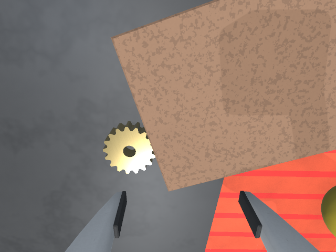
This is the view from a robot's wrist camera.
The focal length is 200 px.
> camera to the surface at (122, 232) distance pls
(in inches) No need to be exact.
Looks like 10 inches.
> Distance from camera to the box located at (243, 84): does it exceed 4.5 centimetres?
yes
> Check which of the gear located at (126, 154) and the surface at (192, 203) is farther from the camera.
The surface at (192, 203) is farther.
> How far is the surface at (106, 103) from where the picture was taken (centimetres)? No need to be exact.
The depth is 19 centimetres.
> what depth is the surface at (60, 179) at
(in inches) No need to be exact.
It's about 9 inches away.
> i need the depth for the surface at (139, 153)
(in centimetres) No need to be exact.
That's 19 centimetres.
